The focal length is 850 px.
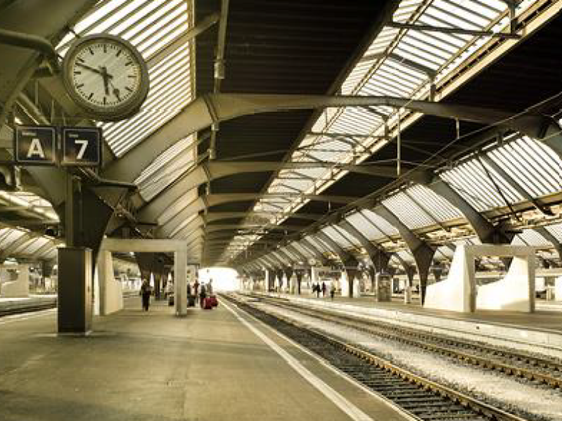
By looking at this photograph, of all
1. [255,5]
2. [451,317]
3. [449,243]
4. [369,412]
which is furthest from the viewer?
[449,243]

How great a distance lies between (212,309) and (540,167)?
2156cm

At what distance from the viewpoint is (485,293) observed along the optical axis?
41.7 m

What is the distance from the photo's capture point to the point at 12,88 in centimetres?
1201

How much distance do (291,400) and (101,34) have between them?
5.72 meters

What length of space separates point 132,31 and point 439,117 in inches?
502

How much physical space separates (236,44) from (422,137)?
13.9 metres

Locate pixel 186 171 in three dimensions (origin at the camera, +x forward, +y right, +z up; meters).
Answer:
(39.60, -4.21, 1.76)

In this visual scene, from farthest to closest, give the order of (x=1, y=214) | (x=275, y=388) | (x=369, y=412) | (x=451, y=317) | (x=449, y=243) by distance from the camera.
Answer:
(x=449, y=243)
(x=1, y=214)
(x=451, y=317)
(x=275, y=388)
(x=369, y=412)

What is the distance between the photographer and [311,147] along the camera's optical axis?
35.7m

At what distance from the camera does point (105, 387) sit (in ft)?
41.4

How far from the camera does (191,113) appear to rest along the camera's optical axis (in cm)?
2545

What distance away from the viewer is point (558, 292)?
5806 centimetres

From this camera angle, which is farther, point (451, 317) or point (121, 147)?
point (451, 317)

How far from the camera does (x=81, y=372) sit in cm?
1460

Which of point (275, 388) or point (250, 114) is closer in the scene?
point (275, 388)

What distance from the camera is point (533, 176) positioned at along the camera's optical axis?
3522 cm

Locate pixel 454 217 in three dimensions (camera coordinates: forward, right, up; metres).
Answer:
(48.35, 10.00, -0.41)

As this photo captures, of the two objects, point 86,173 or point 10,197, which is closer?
point 86,173

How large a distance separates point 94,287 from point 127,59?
2279 cm

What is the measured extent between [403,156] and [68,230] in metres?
16.7

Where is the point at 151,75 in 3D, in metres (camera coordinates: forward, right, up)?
(21.79, -3.17, 3.36)

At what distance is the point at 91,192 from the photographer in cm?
2839
